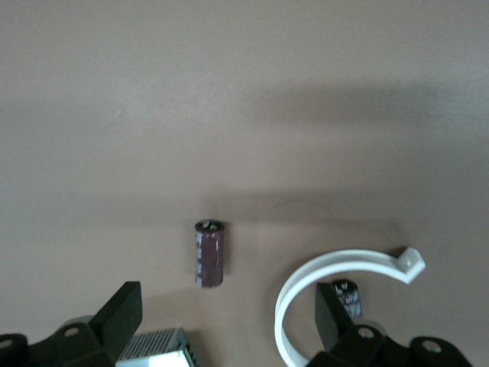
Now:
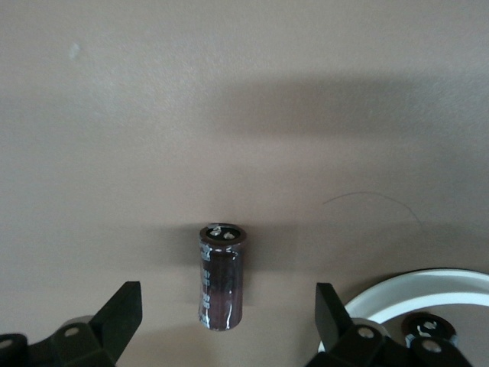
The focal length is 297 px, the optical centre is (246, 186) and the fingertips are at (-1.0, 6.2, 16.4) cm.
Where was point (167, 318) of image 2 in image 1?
[173, 283]
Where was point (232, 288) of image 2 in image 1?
[216, 260]
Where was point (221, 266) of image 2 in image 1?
[208, 246]
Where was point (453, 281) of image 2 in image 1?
[357, 256]
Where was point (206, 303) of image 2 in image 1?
[199, 270]
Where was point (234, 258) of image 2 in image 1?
[217, 241]
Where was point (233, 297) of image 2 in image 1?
[217, 266]
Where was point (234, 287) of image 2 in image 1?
[217, 259]
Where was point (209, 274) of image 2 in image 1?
[201, 250]
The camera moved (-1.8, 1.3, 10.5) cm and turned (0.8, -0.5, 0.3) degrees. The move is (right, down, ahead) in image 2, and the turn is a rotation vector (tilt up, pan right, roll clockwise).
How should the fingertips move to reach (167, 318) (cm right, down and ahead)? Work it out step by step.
In image 1: (173, 283)
Lens distortion: small
Without the rotation = (173, 283) rotated by (-0.8, 0.5, -0.3) degrees = (176, 288)
Parallax in y = 288 − 318 = -30 px
Pixels from centre = 288 − 186 = 102 px
Depth = (focal length × move down − pixels from centre × move ahead) ÷ parallax = (297 × 1.3 − 102 × 10.5) ÷ (-30) = (386.1 − 1071) ÷ (-30) = -684.9 ÷ (-30) = 22.8 cm
Right of the camera = (x − centre x) × depth ÷ focal length = (167 − 246) × 22.8 ÷ 297 = -6.1 cm
Down from the camera = (y − centre y) × depth ÷ focal length = (318 − 186) × 22.8 ÷ 297 = 10.1 cm
From the fingertips = (right, down, depth) − fingertips = (-6.1, 10.1, 22.8) − (-1.0, 6.2, 16.4) = (-5.1, 3.9, 6.4) cm
Between the fingers? no
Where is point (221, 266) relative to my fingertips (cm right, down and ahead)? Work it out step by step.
In image 1: (208, 246)
Lens distortion: small
Without the rotation = (208, 246) rotated by (-0.8, 0.5, -0.3) degrees = (211, 250)
Parallax in y = 250 − 266 = -16 px
Pixels from centre = 250 − 186 = 64 px
Depth = (focal length × move down − pixels from centre × move ahead) ÷ parallax = (297 × 1.3 − 64 × 10.5) ÷ (-16) = (386.1 − 672) ÷ (-16) = -285.9 ÷ (-16) = 17.9 cm
Right of the camera = (x − centre x) × depth ÷ focal length = (221 − 246) × 17.9 ÷ 297 = -1.5 cm
Down from the camera = (y − centre y) × depth ÷ focal length = (266 − 186) × 17.9 ÷ 297 = 4.8 cm
From the fingertips = (right, down, depth) − fingertips = (-1.5, 4.8, 17.9) − (-1.0, 6.2, 16.4) = (-0.5, -1.4, 1.5) cm
Between the fingers? no
